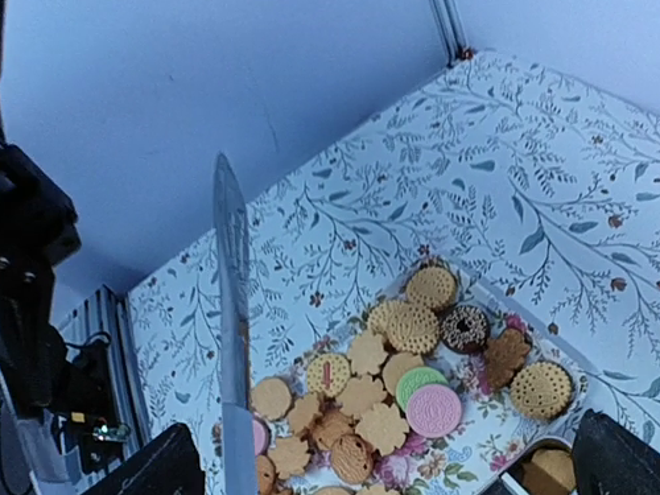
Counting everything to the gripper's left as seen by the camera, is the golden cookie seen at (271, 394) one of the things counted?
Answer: yes
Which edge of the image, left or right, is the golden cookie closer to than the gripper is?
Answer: left
